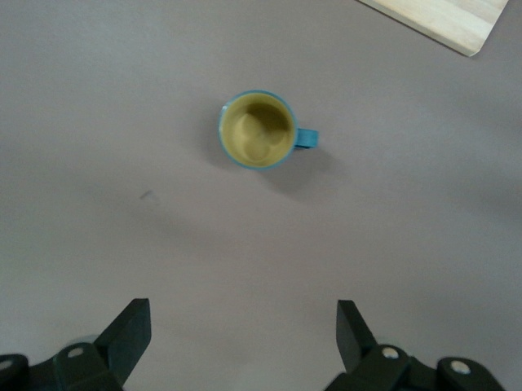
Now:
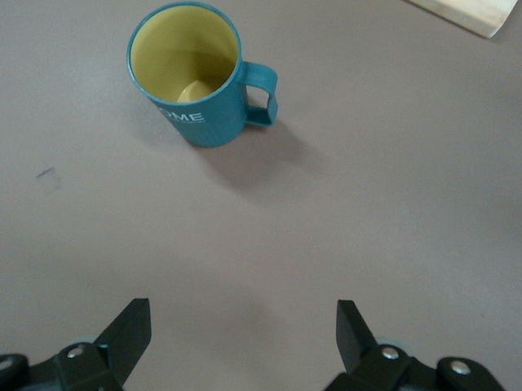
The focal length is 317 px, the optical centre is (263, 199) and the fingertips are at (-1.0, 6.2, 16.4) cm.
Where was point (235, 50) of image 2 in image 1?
[287, 113]
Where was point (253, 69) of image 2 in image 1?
[304, 134]
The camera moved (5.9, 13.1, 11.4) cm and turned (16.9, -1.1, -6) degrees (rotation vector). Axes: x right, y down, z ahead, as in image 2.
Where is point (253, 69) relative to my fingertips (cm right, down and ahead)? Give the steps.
In image 1: (304, 134)
Lens distortion: small
With the camera's turn undone = (304, 134) rotated by (-16.9, 1.1, 6) degrees = (311, 233)
Shift in y = 233 - 69 = 164 px
Pixels from centre = 233 - 199 = 34 px
Depth = (focal length * move down - pixels from centre * move ahead) / shift = (317 * 13.1 - 34 * 11.4) / 164 = (4152.7 - 387.6) / 164 = 3765.1 / 164 = 23.0 cm
Right of the camera = (x - centre x) * depth / focal length = (253 - 263) * 23.0 / 317 = -0.7 cm
Down from the camera = (y - centre y) * depth / focal length = (69 - 199) * 23.0 / 317 = -9.4 cm
From the fingertips = (right, down, depth) - fingertips = (-0.7, -9.4, 23.0) - (-1.0, 6.2, 16.4) = (0.3, -15.6, 6.6) cm
Between the fingers? no
